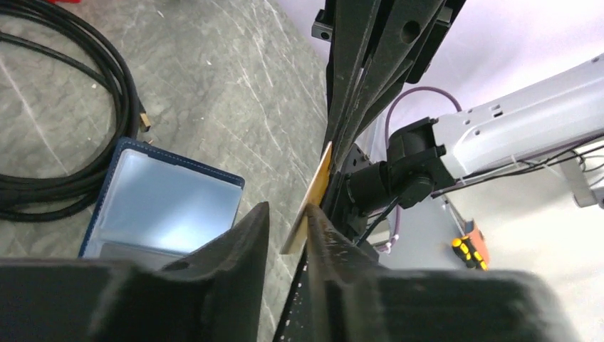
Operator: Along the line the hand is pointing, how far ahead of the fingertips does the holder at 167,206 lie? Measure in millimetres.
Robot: ~42 millimetres
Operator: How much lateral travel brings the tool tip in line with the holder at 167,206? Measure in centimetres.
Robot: 9.3 centimetres left
